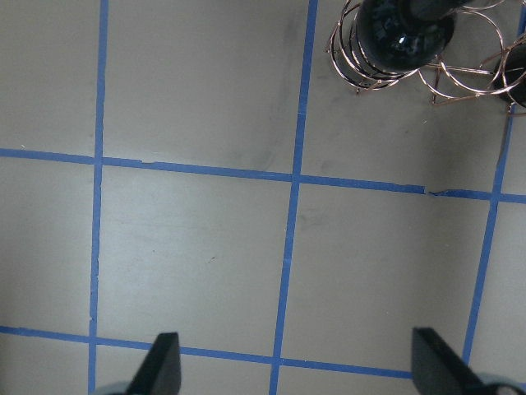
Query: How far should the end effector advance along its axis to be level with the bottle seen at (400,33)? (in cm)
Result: 12.3 centimetres
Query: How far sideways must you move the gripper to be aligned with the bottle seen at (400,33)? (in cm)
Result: 8.4 centimetres right
